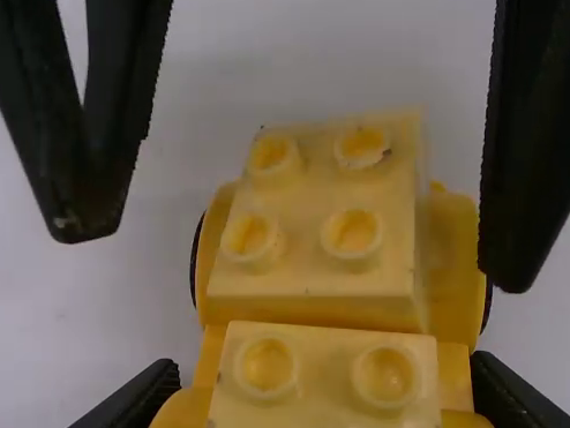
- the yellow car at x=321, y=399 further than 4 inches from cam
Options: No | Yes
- No
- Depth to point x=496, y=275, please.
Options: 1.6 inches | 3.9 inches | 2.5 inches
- 2.5 inches
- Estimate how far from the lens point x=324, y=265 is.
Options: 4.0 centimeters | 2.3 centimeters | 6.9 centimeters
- 6.9 centimeters
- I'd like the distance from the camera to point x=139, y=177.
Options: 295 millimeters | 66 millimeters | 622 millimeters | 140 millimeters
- 140 millimeters
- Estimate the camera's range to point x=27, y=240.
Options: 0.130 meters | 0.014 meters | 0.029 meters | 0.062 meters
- 0.130 meters
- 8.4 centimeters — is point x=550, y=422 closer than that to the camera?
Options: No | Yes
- Yes
